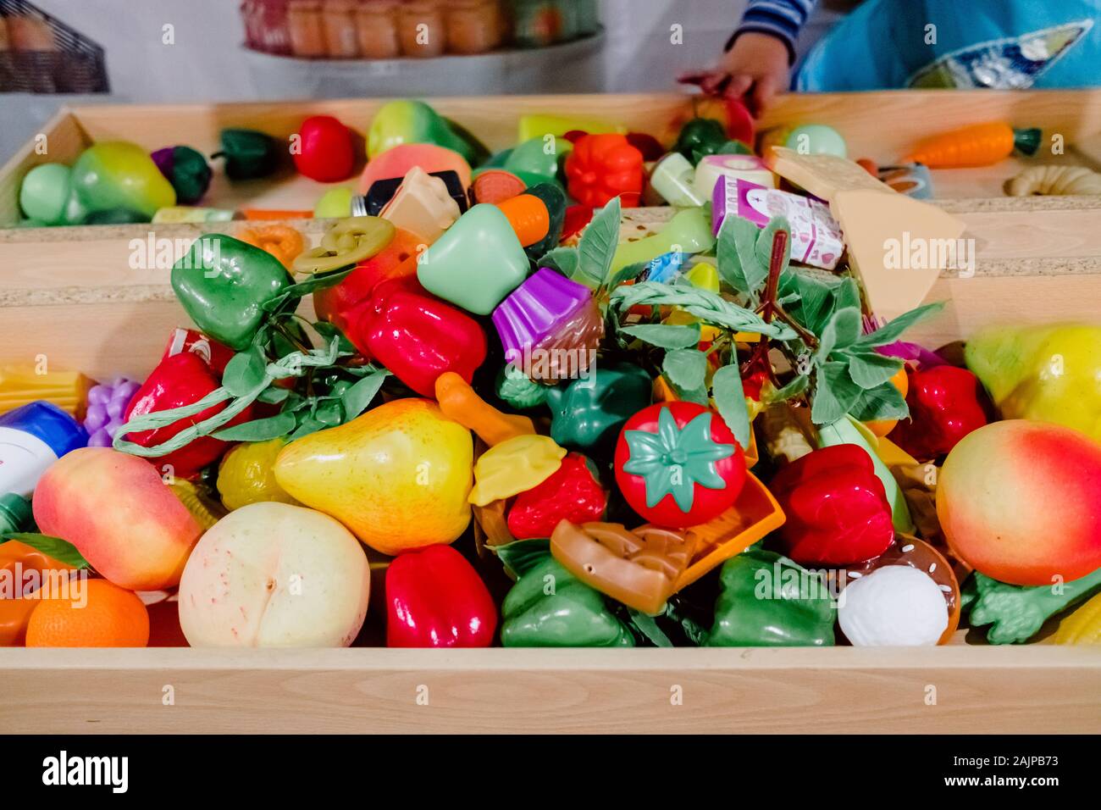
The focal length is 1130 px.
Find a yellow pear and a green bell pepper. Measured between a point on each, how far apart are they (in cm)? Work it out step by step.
Yellow pear: at (386, 474), depth ≈ 54.0 cm
Green bell pepper: at (558, 612), depth ≈ 52.3 cm
Offset in the image plane ≈ 10.4 cm
Depth offset = 54.0 − 52.3 = 1.7 cm
Straight-line distance = √(offset in the image plane² + depth offset²) = √(10.4² + 1.7²) = 10.5 cm
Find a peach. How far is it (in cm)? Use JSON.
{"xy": [275, 581], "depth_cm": 53.3}
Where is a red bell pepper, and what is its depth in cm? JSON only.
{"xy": [417, 334], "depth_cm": 53.7}
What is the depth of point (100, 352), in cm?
69.8
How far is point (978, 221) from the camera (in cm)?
71.3
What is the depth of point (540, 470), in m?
0.527
